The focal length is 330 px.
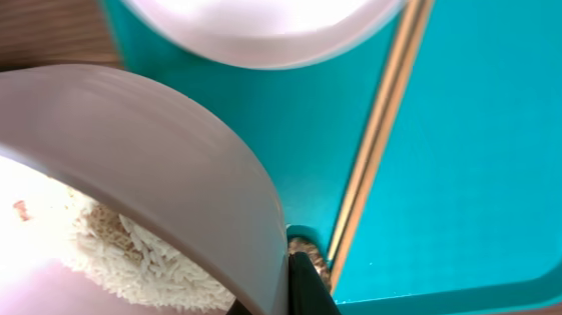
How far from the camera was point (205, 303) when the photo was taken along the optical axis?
118mm

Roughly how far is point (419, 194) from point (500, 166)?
59 mm

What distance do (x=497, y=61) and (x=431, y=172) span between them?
0.270 ft

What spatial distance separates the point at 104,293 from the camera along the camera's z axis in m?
0.129

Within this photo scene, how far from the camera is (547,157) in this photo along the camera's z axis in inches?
8.74

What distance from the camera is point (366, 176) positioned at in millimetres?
231

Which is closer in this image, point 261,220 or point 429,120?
point 261,220

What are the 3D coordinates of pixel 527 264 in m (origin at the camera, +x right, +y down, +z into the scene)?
(0.198, 0.086, 0.258)

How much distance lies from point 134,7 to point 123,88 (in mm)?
120

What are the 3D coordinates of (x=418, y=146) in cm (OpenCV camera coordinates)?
(9.4, -0.8, 22.2)

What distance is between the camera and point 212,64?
0.206 metres

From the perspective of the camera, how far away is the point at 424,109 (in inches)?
8.34

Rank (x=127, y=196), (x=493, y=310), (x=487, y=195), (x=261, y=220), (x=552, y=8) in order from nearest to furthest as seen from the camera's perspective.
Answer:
(x=127, y=196)
(x=261, y=220)
(x=552, y=8)
(x=487, y=195)
(x=493, y=310)

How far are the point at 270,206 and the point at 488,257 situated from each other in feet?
0.786

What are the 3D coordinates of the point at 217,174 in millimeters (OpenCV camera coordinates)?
(-15, 4, 81)

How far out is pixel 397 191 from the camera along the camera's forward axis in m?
0.236

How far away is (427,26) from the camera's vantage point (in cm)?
19.2

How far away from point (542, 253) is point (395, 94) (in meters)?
0.183

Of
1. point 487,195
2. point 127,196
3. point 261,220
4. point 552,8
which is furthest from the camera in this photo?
point 487,195

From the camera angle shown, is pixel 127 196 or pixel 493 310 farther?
pixel 493 310

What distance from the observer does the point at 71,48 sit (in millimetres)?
208

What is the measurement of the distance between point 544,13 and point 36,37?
0.313 metres

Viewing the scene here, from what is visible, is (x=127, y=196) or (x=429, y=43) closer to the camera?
(x=127, y=196)
